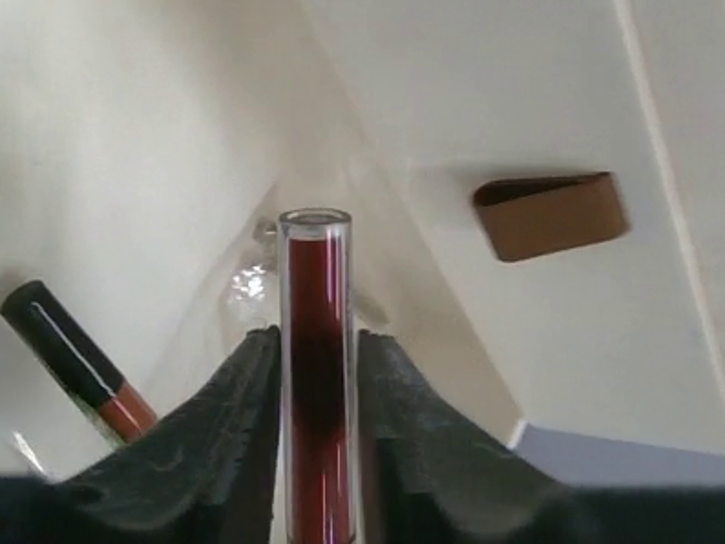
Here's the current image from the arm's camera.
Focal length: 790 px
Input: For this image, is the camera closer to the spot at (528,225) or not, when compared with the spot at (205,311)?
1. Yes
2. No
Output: 1
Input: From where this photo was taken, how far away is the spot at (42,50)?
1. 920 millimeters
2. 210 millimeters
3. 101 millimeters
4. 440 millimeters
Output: 2
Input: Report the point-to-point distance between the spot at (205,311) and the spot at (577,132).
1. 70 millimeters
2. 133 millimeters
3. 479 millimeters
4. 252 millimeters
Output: 2
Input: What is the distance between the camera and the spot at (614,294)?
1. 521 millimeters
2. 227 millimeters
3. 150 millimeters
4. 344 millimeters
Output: 2
